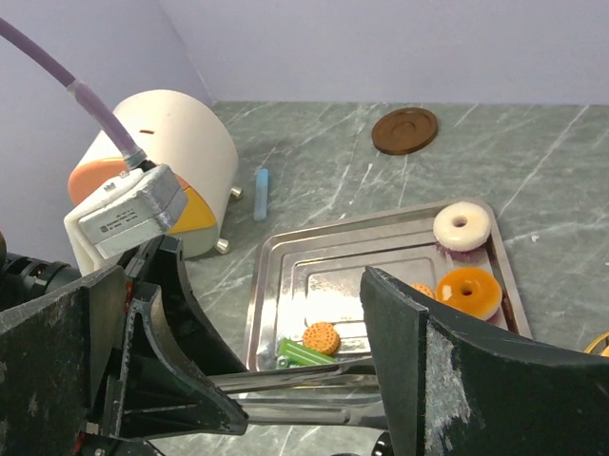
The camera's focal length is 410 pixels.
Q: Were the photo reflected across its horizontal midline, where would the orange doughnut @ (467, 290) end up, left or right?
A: right
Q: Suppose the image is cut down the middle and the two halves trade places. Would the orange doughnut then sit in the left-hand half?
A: yes
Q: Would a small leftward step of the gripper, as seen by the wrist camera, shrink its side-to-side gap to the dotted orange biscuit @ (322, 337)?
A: no
